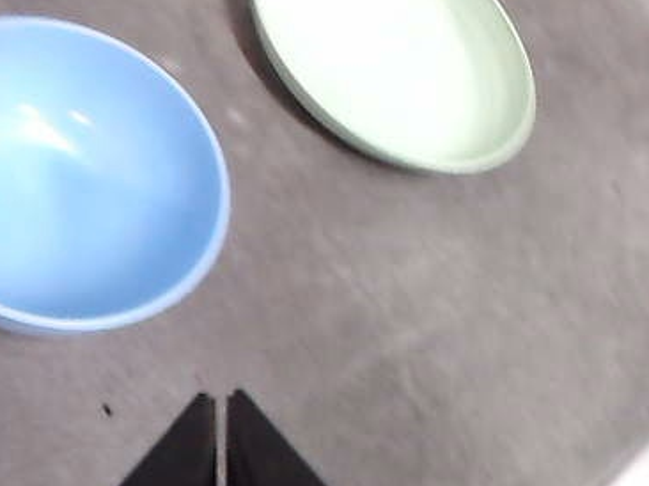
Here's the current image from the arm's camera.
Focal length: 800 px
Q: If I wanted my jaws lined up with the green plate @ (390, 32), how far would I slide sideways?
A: 10.7cm to the right
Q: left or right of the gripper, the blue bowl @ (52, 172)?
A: left
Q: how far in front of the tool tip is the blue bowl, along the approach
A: 23.3cm
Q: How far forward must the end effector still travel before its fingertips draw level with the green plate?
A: 42.2cm
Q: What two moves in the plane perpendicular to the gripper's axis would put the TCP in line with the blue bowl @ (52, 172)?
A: 7.6cm to the left and 3.2cm down
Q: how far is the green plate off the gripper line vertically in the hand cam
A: 0.4cm up
